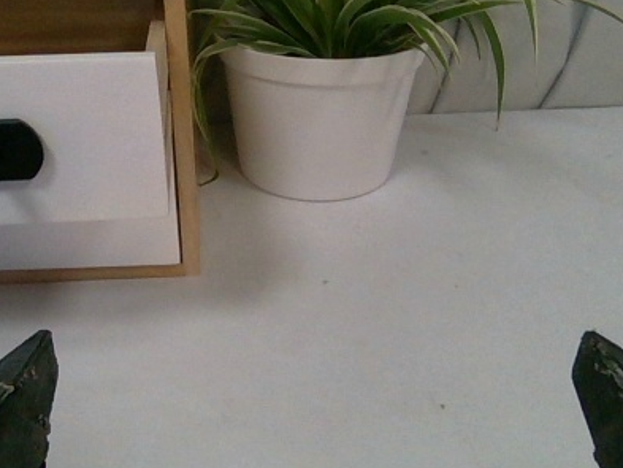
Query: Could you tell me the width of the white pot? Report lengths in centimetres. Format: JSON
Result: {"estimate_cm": 13.9}
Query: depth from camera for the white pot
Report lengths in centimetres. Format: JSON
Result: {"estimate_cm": 47.9}
